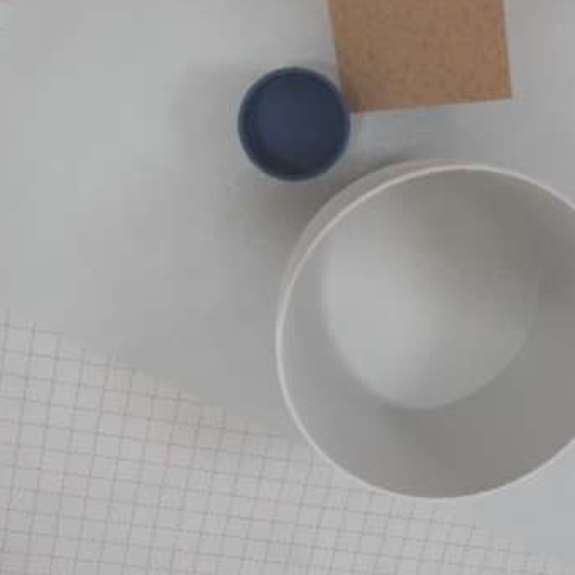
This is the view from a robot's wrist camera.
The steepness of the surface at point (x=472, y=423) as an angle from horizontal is 79 degrees.
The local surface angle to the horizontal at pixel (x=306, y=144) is 0 degrees.
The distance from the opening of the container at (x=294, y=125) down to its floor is 1.9 cm.
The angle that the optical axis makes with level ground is 73 degrees.
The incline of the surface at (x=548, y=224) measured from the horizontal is 80 degrees.
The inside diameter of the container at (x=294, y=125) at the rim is 4.0 cm.
